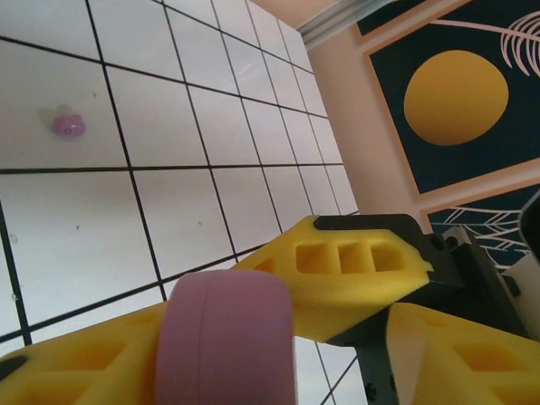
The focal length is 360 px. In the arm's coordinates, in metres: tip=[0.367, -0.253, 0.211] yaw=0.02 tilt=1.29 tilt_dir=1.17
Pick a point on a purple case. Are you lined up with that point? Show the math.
Purple case: pixel (226, 342)
Where the gripper would land if lowered vertically: left of the picture
Error right in the picture ≈ -0.028 m (as if seen from straight overhead; perspective puts the point's pixel right of the landing spot)
Error up in the picture ≈ -0.011 m
Picture right, in the arm's axes = (cos(yaw), sin(yaw)) = (cos(0.02), sin(0.02)) = (1.000, 0.020)
Picture up, in the arm's axes = (-sin(yaw), cos(yaw)) = (-0.020, 1.000)
Move = error right × picture right + error up × picture up = -0.028 × (1.000, 0.020) + (-0.011) × (-0.020, 1.000) = (-0.028, -0.012) m
Goal = tip + move = (0.367, -0.253) + (-0.028, -0.012) = (0.339, -0.265) m
Distance to move = √((-0.028)² + (-0.012)²) = 0.030 m
Lined up (within 0.02 m)? 0.030 ≥ 0.02, so no
